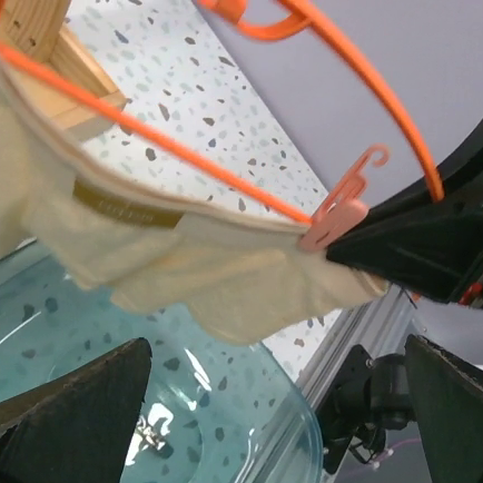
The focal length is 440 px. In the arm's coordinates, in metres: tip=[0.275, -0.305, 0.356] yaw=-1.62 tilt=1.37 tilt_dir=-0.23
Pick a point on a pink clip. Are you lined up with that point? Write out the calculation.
Pink clip: at (343, 210)
Where the gripper would land, going straight down: (39, 431)
Gap right in the image ≈ 0.062 m
Gap up in the image ≈ 0.093 m
Image right, in the arm's axes = (cos(yaw), sin(yaw)) = (cos(-1.62), sin(-1.62)) = (-0.049, -0.999)
Image up, in the arm's axes = (-sin(yaw), cos(yaw)) = (0.999, -0.049)
Move = gap right × image right + gap up × image up = 0.062 × (-0.049, -0.999) + 0.093 × (0.999, -0.049) = (0.090, -0.066) m
Target = tip + move = (0.275, -0.305) + (0.090, -0.066) = (0.365, -0.371) m
Distance to move = √(0.090² + (-0.066)²) = 0.112 m
Lined up (within 0.02 m)? 0.112 ≥ 0.02, so no
